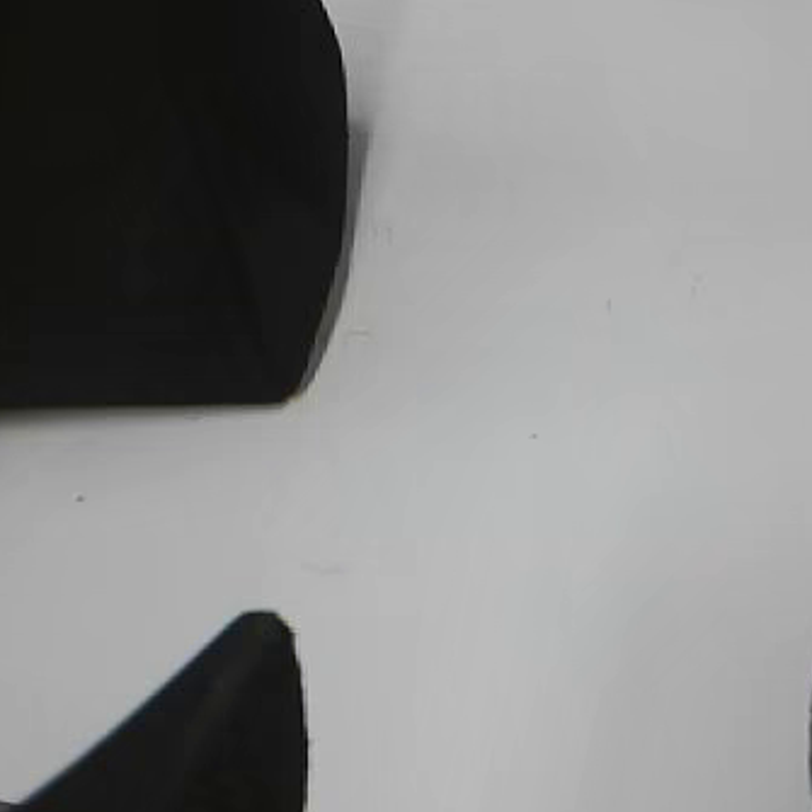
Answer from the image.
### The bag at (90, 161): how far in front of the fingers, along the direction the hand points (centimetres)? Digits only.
25.5

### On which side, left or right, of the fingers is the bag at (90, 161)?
left

